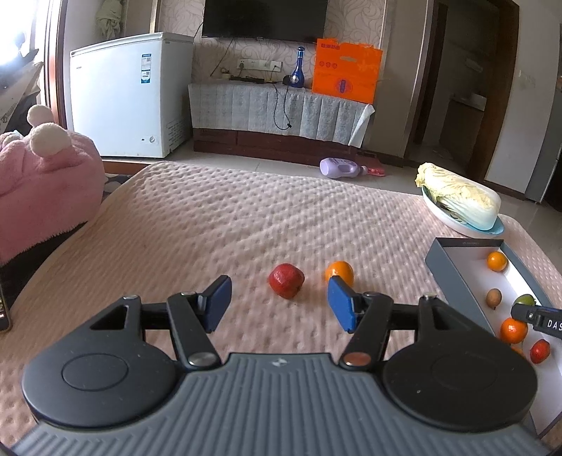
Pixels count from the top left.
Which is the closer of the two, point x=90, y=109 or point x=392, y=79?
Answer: point x=90, y=109
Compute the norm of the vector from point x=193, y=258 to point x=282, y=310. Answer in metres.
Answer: 0.12
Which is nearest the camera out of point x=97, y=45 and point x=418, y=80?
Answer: point x=97, y=45
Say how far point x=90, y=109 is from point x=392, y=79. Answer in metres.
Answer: 2.28
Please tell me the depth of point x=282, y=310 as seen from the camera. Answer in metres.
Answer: 0.25
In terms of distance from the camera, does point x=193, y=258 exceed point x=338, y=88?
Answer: no
